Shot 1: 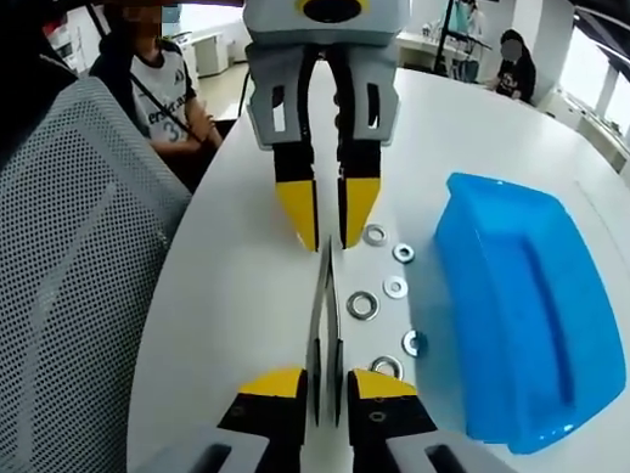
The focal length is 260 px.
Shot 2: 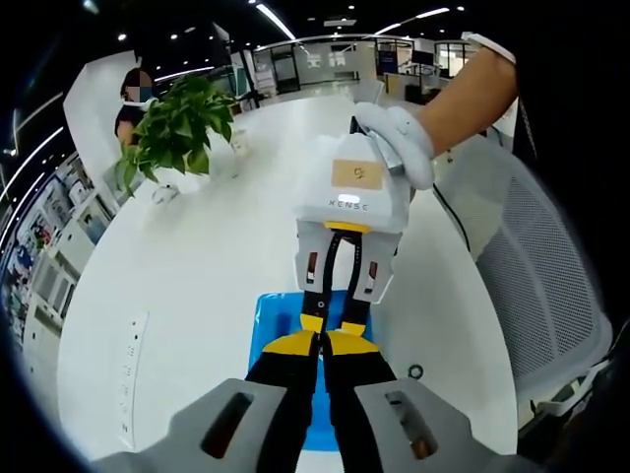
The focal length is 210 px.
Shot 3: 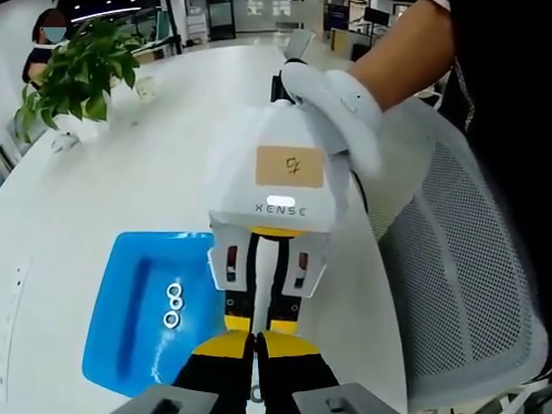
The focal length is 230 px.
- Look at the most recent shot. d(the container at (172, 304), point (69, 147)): 0.649 m
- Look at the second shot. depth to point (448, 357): 0.183 m
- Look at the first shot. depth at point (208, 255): 0.173 m
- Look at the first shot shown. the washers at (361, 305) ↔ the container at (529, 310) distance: 0.132 m
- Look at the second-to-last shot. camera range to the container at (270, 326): 0.228 m
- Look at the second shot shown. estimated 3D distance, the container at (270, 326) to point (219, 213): 0.315 m
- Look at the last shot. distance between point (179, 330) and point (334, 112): 0.233 m
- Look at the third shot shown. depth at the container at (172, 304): 0.213 m
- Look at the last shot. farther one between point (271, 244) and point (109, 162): Point (109, 162)
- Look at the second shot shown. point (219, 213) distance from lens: 0.436 m
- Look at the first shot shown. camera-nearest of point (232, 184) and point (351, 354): Point (351, 354)
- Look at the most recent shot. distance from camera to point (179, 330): 0.196 m
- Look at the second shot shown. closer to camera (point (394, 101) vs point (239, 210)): Point (239, 210)
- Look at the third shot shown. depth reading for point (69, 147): 0.473 m
